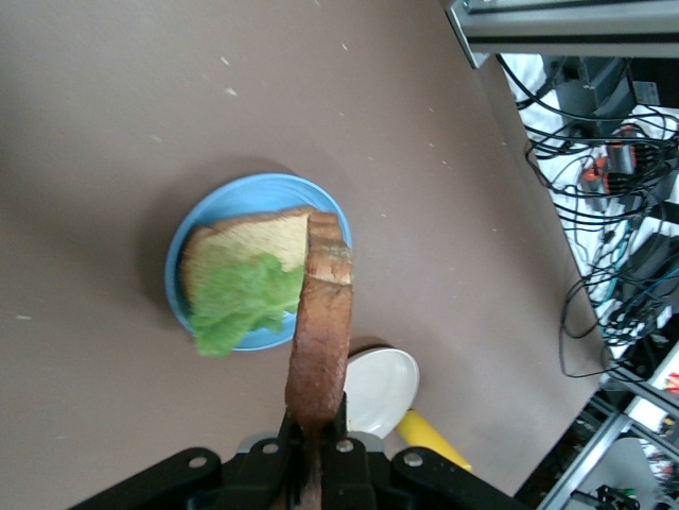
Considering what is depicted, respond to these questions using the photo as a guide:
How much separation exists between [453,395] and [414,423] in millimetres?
129

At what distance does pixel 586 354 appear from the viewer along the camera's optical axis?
1102 mm

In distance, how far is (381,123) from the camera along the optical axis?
45.9cm

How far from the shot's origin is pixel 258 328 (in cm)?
46.8

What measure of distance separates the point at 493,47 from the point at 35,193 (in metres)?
0.459

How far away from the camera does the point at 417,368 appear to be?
64.8 cm

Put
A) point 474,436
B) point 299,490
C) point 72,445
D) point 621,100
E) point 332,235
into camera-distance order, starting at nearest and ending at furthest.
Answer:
point 299,490 < point 332,235 < point 72,445 < point 621,100 < point 474,436

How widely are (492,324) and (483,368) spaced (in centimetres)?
11.0

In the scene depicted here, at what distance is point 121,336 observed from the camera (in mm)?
402

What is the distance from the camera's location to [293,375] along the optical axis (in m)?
0.131

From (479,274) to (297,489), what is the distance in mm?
604

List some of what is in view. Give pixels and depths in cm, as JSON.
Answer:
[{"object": "blue plate", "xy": [211, 218], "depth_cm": 39.3}, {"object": "ruffled green lettuce leaf", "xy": [239, 308], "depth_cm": 40.9}]

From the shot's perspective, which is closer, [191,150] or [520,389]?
[191,150]

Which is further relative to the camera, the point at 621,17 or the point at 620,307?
the point at 620,307

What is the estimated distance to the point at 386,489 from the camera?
0.348 ft

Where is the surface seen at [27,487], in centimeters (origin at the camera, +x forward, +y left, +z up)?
(41.2, 31.8, -22.9)

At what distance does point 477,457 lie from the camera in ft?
3.266

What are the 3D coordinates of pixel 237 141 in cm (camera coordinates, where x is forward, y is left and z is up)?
(38.4, 9.9, 11.0)
